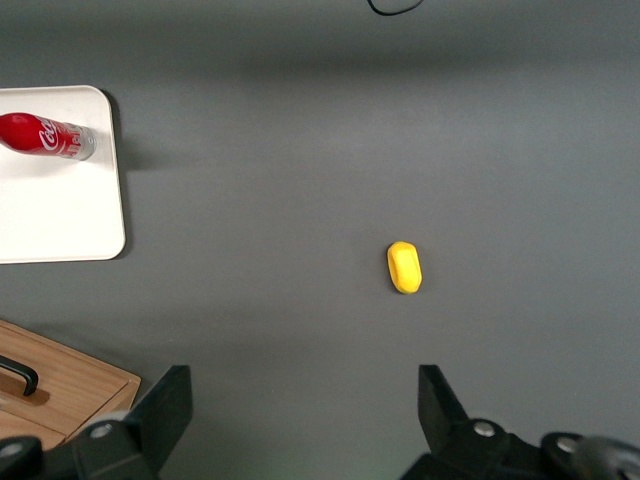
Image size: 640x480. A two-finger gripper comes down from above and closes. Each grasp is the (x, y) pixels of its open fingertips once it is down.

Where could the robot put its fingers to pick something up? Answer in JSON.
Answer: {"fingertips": [[382, 269], [422, 261]]}

